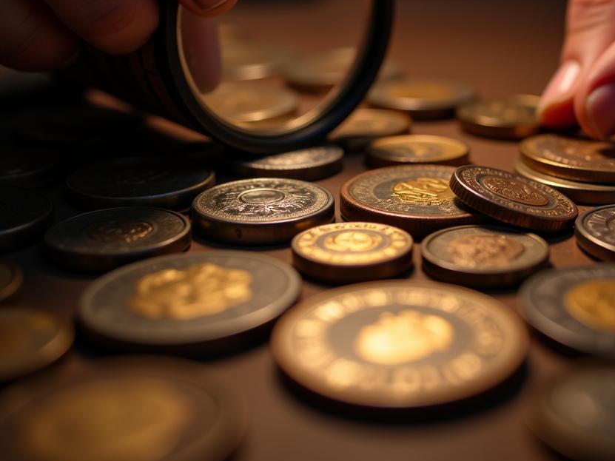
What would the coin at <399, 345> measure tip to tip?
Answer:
1.2 inches
